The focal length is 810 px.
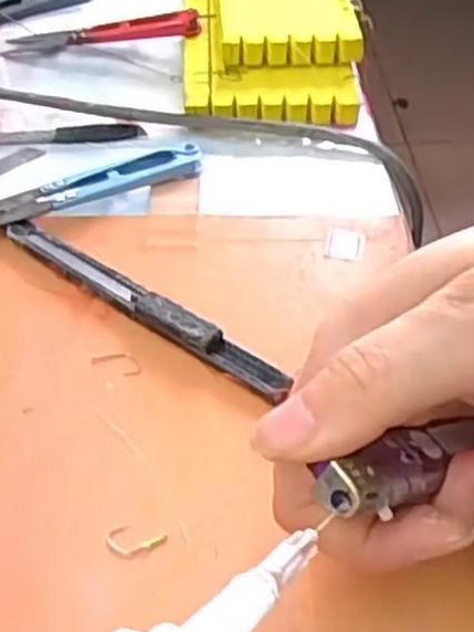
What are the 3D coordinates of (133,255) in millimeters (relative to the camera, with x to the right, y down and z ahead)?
(-40, -23, 305)

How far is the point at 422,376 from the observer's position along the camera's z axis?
0.17 m

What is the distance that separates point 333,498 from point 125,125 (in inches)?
9.19

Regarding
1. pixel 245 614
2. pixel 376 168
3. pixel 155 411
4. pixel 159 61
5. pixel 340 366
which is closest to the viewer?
pixel 245 614

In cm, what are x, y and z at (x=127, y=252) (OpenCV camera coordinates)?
(-4.2, -2.4, 30.6)

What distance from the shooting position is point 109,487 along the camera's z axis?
24.2 centimetres

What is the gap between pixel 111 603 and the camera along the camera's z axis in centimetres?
22.0

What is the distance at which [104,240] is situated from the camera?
31.1 cm

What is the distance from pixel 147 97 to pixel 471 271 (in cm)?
25.3

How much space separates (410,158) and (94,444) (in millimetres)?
1269

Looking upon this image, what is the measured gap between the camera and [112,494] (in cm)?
24.1

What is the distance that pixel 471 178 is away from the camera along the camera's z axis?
4.647 ft

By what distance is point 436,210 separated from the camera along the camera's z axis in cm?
139.3

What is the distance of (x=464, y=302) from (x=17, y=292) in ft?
0.58

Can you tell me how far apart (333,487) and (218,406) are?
0.09m

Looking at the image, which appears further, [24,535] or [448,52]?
[448,52]

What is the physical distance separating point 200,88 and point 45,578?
23.1 cm

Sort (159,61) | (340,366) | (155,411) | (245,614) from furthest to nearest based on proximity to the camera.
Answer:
(159,61) > (155,411) > (340,366) > (245,614)

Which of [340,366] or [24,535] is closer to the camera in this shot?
[340,366]

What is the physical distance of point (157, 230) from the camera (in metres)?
0.32

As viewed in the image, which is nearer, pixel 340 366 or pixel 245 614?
pixel 245 614

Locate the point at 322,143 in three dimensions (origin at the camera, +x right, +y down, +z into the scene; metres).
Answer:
(0.037, -0.076, 0.356)

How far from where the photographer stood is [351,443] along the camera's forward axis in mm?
179
